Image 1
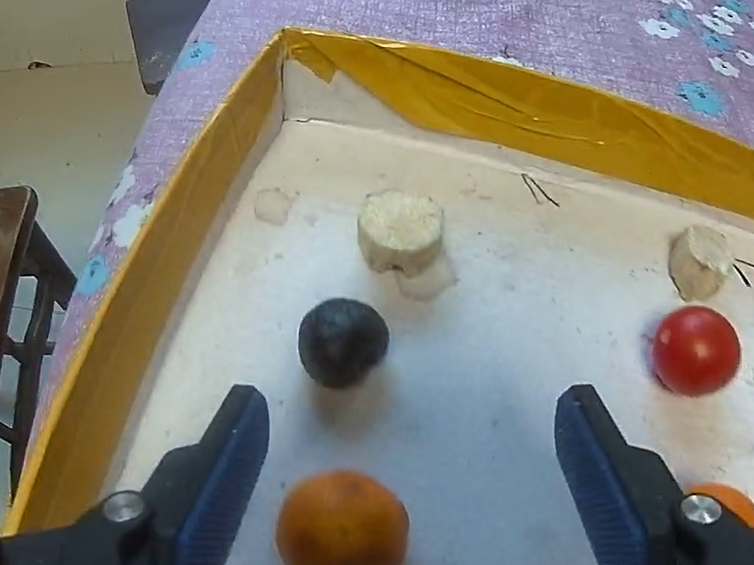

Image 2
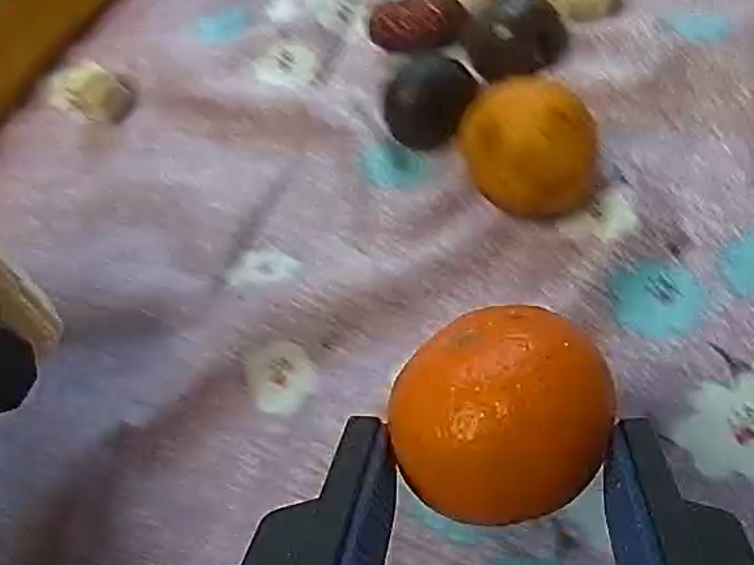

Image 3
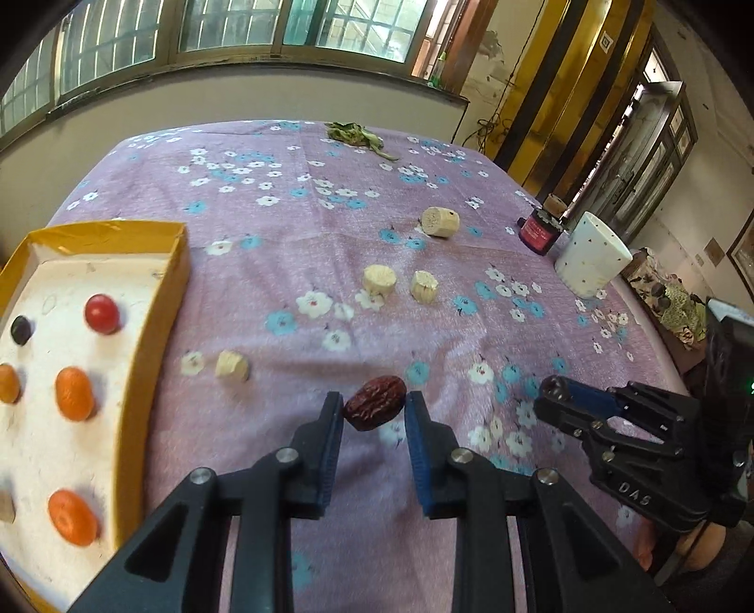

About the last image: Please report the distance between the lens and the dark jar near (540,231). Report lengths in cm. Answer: 36.0 centimeters
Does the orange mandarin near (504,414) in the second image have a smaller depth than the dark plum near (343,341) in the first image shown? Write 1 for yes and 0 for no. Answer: 1
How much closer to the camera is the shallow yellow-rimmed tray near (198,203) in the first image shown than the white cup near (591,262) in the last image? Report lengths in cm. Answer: 14.0 centimeters
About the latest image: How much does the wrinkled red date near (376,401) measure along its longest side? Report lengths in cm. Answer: 3.0 centimeters
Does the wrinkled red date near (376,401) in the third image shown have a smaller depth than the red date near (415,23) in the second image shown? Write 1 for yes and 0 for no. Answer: 1
